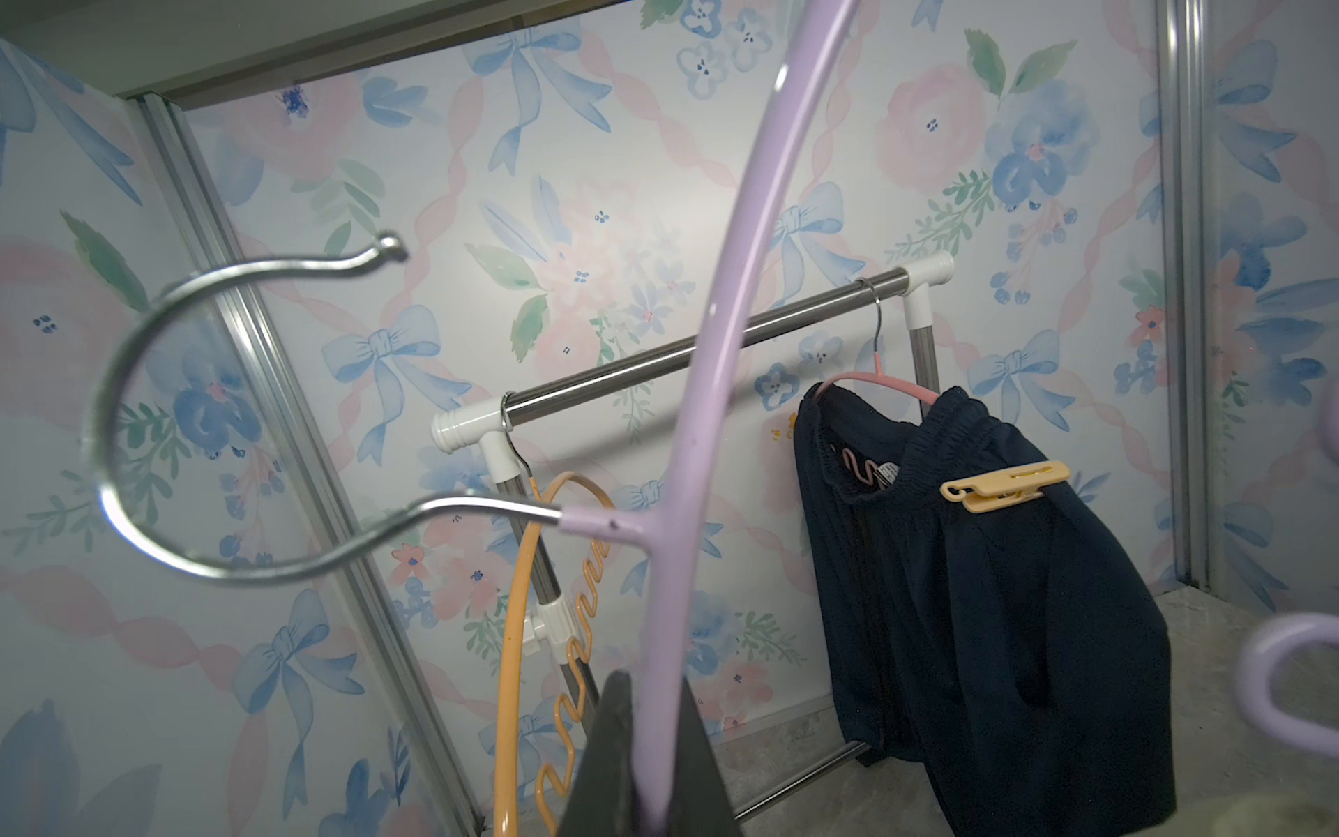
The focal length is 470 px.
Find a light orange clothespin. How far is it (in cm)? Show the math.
Position in the image: (997, 489)
Edge pixels: (949, 500), (1069, 474)
Apparent span = sqrt((1069 - 949)^2 + (500 - 474)^2) = 123 px
Physical span ≈ 7.4 cm
Depth = focal length * physical span / apparent span = 470 * 7.4 / 123 = 28.3 cm
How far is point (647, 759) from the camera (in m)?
0.067
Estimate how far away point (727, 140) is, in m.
0.598
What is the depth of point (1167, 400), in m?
0.700
